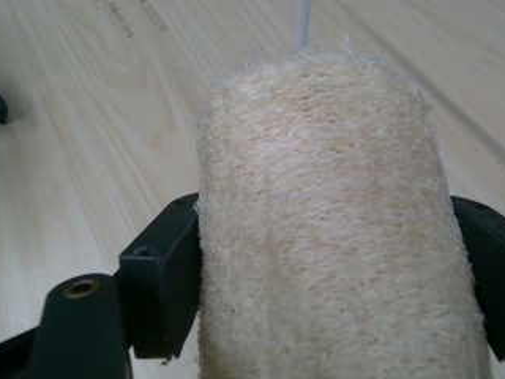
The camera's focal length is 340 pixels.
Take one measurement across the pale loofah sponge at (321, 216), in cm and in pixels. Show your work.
Real size ≈ 5.5 cm
Opposite edges: (201, 218), (452, 215)
Size in pixels = √((452 - 201)² + (218 - 215)²) = 251 px
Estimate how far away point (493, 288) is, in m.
0.071
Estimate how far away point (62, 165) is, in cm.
21.1
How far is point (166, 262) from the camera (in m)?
0.065
